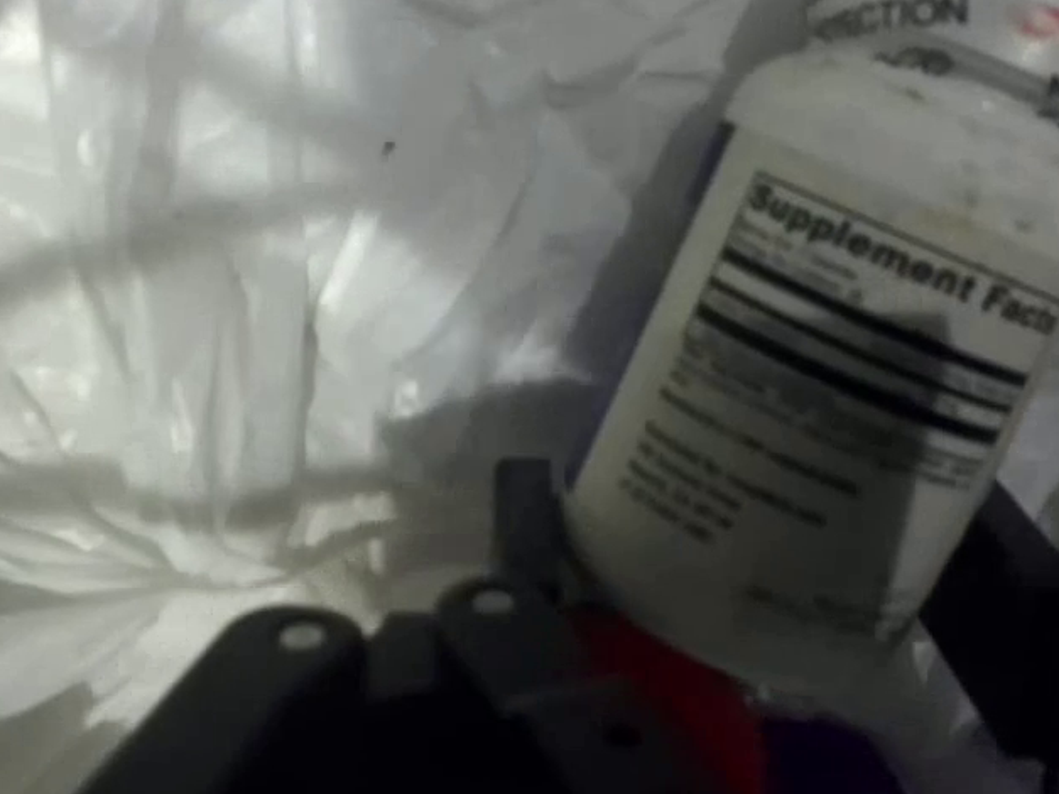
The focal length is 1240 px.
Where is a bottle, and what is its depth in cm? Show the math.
Pixel: (896, 250)
Opposite edges: (694, 211), (1034, 381)
Size in the image = √((1034 − 694)² + (381 − 211)²) = 380 px
True size ≈ 4.1 cm
Distance = focal length × true size ÷ size in the image = 1240 × 4.1 ÷ 380 = 13.4 cm
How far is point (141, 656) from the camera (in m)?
0.181
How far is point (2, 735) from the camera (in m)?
0.181
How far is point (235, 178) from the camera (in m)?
0.159
